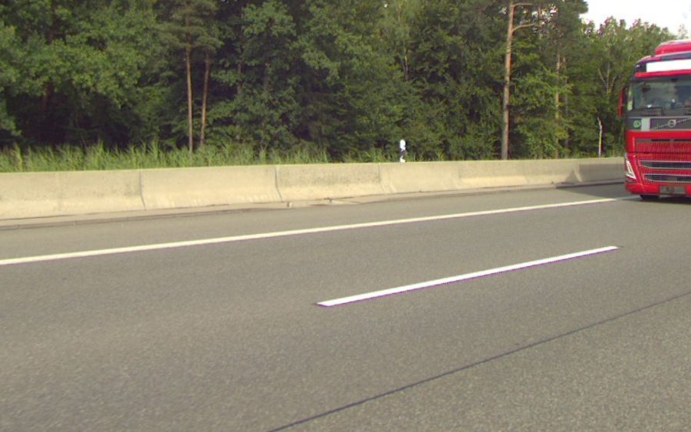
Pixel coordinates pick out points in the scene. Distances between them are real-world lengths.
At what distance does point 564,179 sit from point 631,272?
17.1 metres

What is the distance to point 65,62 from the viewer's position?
1035 inches

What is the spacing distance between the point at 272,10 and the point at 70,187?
1227 inches

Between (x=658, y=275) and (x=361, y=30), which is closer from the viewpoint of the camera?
(x=658, y=275)

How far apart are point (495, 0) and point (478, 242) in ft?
185

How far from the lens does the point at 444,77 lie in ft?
244

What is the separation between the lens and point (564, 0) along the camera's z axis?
2500 inches

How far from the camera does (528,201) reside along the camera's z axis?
1822 centimetres

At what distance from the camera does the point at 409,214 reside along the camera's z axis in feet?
48.2

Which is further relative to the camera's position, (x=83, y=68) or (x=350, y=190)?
(x=83, y=68)

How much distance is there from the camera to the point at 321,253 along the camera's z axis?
9699 mm

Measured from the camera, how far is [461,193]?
2033 cm

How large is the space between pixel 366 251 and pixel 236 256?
173 cm

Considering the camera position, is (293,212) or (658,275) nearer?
(658,275)

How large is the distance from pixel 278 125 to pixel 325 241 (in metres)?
40.1

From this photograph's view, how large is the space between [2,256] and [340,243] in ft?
14.5

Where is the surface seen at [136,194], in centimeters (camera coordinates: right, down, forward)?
(-392, -36, 1394)

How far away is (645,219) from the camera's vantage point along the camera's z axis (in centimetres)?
1486

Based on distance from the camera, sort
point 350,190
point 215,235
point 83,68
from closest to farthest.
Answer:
point 215,235, point 350,190, point 83,68

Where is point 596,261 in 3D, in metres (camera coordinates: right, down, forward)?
(2.97, 0.50, 9.77)

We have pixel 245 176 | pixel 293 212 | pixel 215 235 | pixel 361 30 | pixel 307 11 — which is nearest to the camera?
pixel 215 235

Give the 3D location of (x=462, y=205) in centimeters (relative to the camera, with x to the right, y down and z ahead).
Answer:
(247, -25, 1702)

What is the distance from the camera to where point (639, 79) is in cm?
2009
